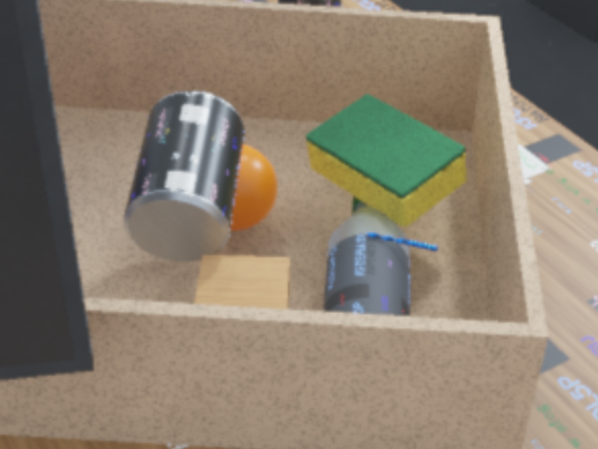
Depth of the sponge at pixel column 386, row 160 from the viewer?
[A] 0.800 m
[B] 0.552 m
[A]
is the surface at column 354, row 1 nearer to camera compared to the surface at column 366, row 182
[A] No
[B] Yes
[A]
For my depth test, please say which of the can at pixel column 186, row 178 and the surface at column 111, row 158 is the farther object.
[A] the surface at column 111, row 158
[B] the can at pixel column 186, row 178
[A]
From the viewpoint of this shot, is the surface at column 507, row 333 under 1 m away?
[A] Yes
[B] No
[A]
From the camera, how far is the surface at column 333, row 188?
[A] 0.911 m
[B] 3.115 m
[C] 1.373 m
[D] 2.068 m
[A]
What's the camera depth reading for the surface at column 364, row 203?
[A] 2.082 m
[B] 1.311 m
[C] 0.826 m
[C]
